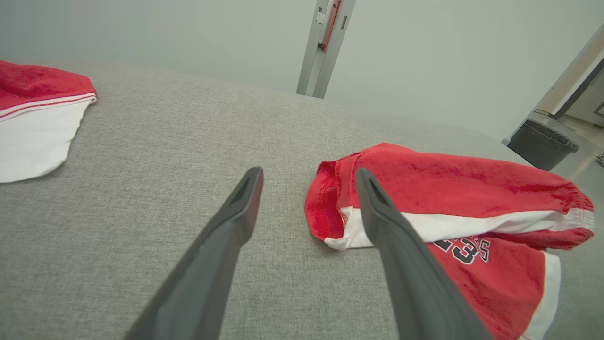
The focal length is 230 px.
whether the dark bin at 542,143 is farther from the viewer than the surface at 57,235 yep
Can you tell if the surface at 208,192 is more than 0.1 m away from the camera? yep
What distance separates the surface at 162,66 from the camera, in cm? 65 cm
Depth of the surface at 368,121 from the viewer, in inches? 16 in
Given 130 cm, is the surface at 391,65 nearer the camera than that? yep
